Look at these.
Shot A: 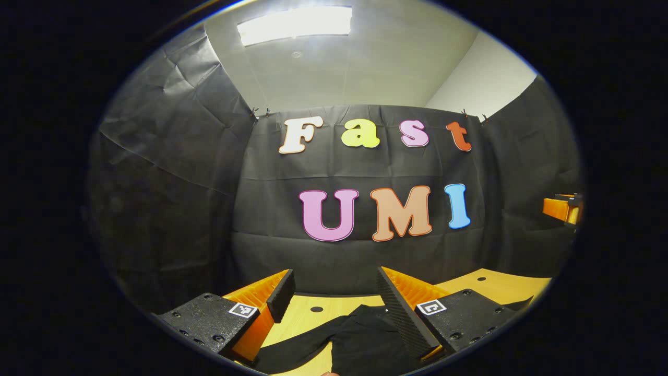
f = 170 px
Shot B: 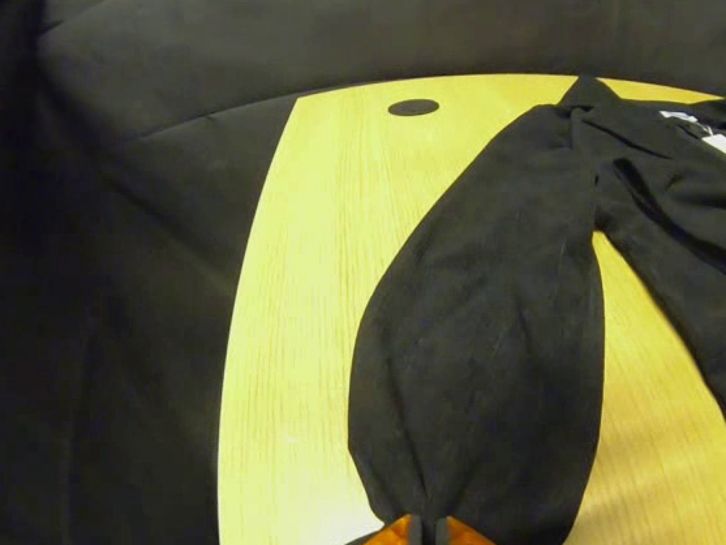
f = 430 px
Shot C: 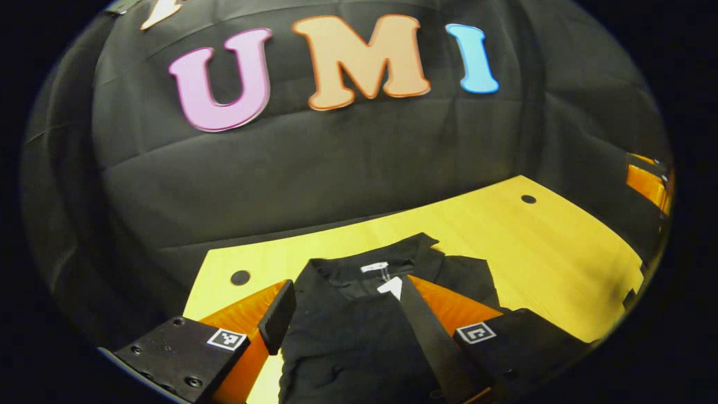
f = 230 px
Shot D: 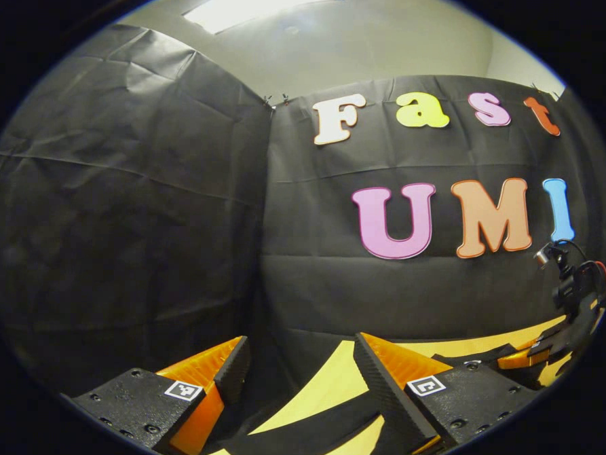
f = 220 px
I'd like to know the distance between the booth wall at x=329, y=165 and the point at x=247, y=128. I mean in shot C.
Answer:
24 cm
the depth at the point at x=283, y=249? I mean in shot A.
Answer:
76 cm
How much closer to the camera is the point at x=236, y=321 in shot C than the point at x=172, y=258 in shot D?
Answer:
40 cm
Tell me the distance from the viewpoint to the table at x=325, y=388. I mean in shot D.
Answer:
39 cm
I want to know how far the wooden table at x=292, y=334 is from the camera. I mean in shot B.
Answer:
22 cm
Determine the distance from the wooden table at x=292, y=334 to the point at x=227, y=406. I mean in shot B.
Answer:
6 cm
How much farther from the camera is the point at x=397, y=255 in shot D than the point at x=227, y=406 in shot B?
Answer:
50 cm
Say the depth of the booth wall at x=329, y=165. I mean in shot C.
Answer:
55 cm
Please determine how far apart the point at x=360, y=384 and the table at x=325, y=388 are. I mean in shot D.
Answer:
9 cm
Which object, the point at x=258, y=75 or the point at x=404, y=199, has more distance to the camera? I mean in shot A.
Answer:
The point at x=258, y=75
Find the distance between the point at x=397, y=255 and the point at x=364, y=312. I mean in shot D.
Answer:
26 cm
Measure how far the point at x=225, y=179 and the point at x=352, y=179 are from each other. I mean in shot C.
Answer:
34 cm
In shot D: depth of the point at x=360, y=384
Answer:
39 cm
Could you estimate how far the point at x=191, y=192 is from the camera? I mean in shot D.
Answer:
56 cm
